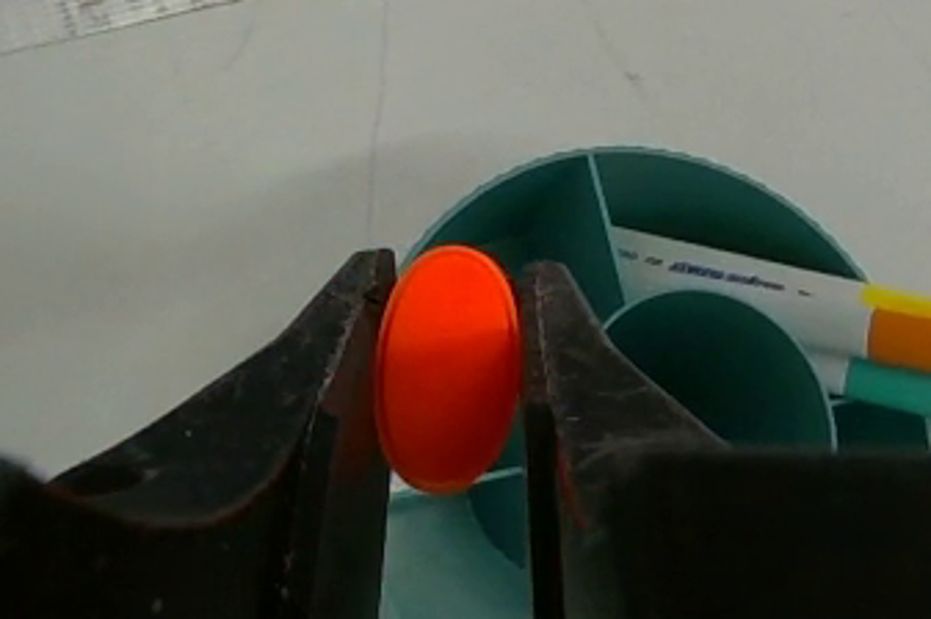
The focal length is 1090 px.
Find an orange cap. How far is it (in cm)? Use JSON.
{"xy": [451, 332], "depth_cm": 12.3}
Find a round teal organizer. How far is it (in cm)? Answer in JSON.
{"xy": [722, 357], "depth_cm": 26.2}
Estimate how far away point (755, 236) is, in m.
0.29
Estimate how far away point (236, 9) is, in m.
0.37
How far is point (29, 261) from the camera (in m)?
0.33
